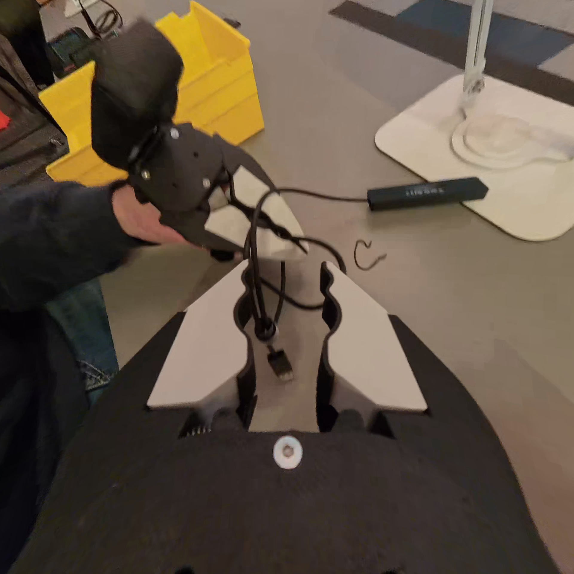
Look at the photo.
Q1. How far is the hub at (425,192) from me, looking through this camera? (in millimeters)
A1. Close to 248 mm.

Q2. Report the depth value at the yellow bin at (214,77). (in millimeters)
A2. Looks like 288 mm.

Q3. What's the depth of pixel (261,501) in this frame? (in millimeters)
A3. The depth is 43 mm.

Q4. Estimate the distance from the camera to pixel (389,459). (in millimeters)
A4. Pixel (389,459) sits about 49 mm away.

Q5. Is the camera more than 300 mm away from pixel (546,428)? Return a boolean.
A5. False

